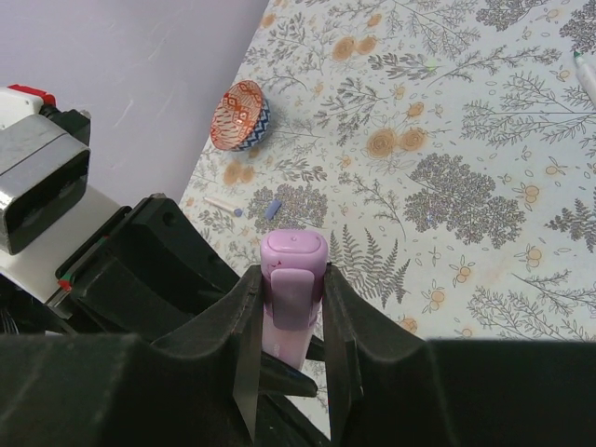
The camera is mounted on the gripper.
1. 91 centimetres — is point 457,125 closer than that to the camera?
yes
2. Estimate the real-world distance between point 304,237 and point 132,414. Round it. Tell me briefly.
As the crow flies, point 304,237 to point 132,414 is 10 centimetres.
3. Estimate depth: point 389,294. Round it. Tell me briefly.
The depth of point 389,294 is 40 centimetres.
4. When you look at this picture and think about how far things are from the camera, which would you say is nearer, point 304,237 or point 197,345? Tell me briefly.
Measured from the camera, the closer of point 304,237 and point 197,345 is point 197,345.
